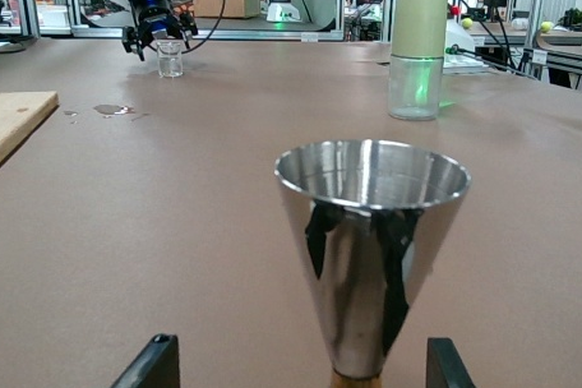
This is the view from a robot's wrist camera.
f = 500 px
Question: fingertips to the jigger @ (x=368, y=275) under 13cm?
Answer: yes

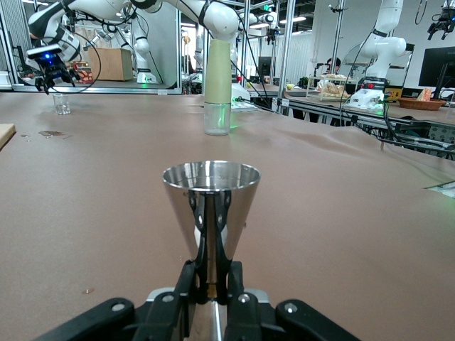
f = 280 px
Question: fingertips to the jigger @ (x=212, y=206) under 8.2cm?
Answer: yes

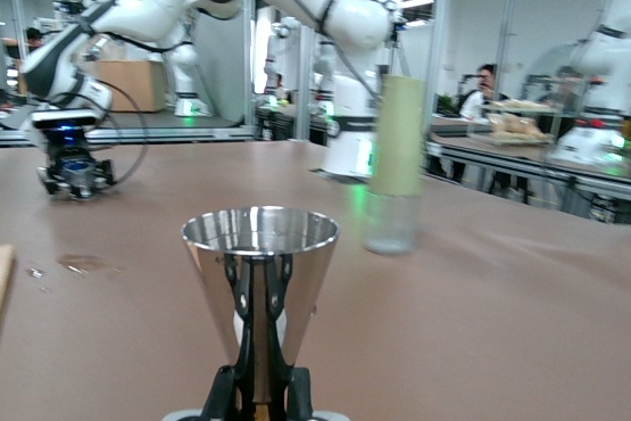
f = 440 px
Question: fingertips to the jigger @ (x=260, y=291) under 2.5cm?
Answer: no

